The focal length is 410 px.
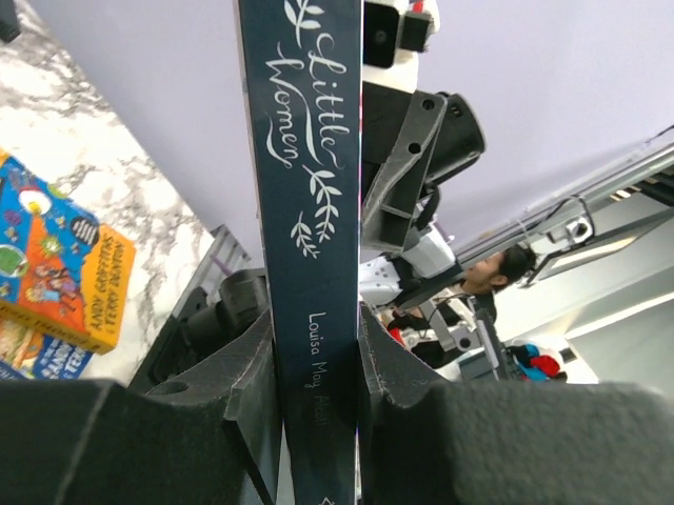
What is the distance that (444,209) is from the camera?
2.655 feet

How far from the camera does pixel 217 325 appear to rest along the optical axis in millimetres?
525

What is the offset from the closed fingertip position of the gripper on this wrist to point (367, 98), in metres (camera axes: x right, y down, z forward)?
(0.024, -0.123, 0.120)

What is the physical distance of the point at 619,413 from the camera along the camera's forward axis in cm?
3.3

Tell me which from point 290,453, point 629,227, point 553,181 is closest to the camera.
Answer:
point 290,453

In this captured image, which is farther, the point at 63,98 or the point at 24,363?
the point at 63,98

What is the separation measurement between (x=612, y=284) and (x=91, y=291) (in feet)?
9.62

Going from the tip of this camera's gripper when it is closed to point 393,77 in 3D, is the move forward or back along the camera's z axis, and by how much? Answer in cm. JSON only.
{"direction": "forward", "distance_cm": 13.2}

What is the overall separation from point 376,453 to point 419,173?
223 millimetres

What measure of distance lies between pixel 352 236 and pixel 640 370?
115.38 inches

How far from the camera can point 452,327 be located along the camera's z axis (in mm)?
921

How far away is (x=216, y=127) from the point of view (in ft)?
2.39

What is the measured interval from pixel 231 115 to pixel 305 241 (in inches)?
27.46

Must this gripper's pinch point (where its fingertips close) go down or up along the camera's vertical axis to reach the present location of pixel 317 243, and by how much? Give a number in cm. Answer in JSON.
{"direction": "up", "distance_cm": 2.2}

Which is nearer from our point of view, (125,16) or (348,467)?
(348,467)

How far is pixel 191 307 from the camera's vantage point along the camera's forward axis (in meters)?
0.59

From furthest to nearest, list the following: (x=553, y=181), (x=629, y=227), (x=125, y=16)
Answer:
(x=553, y=181)
(x=629, y=227)
(x=125, y=16)

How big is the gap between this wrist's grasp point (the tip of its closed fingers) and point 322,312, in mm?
46

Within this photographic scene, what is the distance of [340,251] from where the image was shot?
9.7 centimetres

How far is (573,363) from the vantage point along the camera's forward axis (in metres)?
2.68

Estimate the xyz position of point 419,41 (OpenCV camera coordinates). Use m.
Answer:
(0.051, -0.140, 0.265)

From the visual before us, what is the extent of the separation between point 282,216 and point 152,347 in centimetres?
46.7

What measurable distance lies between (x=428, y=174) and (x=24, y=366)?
14.17 inches

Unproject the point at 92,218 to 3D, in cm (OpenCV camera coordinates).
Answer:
(-25.6, -4.1, 42.2)

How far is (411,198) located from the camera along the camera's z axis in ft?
0.87

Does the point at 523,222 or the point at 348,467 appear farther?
the point at 523,222

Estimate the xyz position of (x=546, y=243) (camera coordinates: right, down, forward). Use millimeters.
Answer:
(423, -29, 846)
